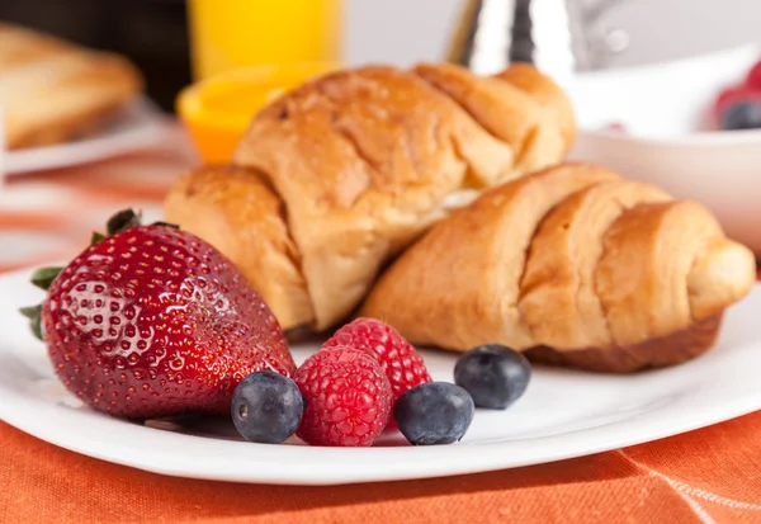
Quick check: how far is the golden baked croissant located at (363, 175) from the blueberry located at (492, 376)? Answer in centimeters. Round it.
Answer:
~7 centimeters.
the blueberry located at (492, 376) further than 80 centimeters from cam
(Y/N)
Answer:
N.
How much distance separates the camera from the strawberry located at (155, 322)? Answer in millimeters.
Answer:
~321 millimeters.
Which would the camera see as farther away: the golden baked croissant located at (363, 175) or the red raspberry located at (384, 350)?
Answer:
The golden baked croissant.
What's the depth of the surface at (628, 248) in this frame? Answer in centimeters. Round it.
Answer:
~37 centimeters.
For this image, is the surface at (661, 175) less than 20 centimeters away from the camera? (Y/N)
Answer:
N.
